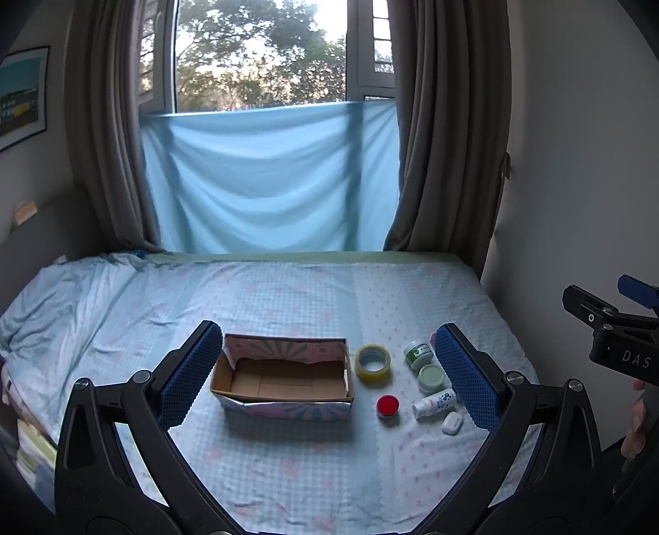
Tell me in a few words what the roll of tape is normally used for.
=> Sticking or sealing things
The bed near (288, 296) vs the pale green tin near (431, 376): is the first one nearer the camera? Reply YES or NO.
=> NO.
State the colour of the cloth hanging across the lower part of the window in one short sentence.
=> The cloth is light blue.
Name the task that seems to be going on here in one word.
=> Packing
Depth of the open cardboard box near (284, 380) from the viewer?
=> Looks like 0.591 metres.
